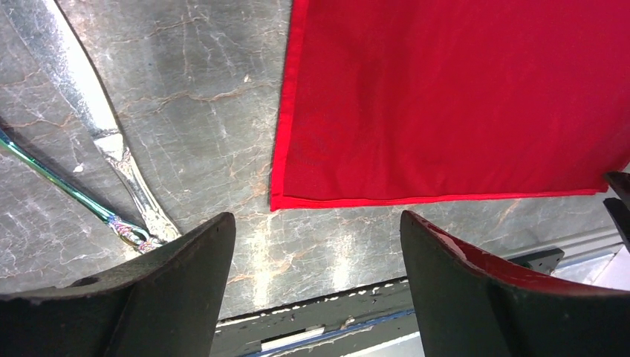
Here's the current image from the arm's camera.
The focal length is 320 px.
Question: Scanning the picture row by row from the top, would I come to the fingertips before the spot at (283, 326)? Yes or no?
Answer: yes

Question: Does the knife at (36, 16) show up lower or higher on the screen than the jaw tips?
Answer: higher

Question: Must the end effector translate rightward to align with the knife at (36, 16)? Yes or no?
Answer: no

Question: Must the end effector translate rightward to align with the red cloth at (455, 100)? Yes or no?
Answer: yes

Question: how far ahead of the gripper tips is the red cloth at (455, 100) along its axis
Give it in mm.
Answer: 126 mm

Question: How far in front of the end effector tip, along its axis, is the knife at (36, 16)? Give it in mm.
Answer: 63 mm

